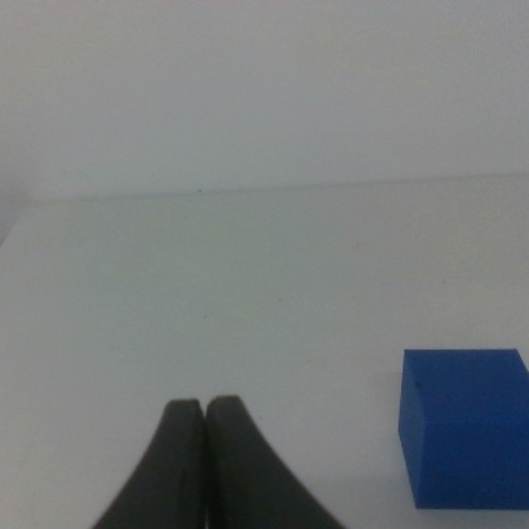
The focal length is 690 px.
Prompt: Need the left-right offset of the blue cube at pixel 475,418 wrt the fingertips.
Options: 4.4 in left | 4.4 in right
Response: 4.4 in right

